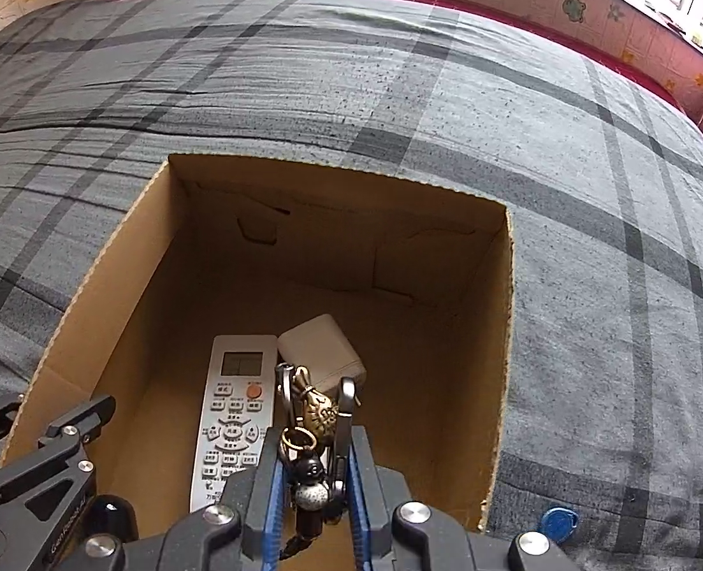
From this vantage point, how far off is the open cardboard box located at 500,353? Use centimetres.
16.9 cm.

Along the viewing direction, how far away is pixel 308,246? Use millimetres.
Estimated at 274 mm.

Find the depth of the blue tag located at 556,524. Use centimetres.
Maybe 20.8 cm.

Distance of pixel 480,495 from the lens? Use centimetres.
I'd estimate 13.2 cm.

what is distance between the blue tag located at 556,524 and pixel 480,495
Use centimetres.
Approximately 14.5 cm.

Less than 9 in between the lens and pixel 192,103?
no

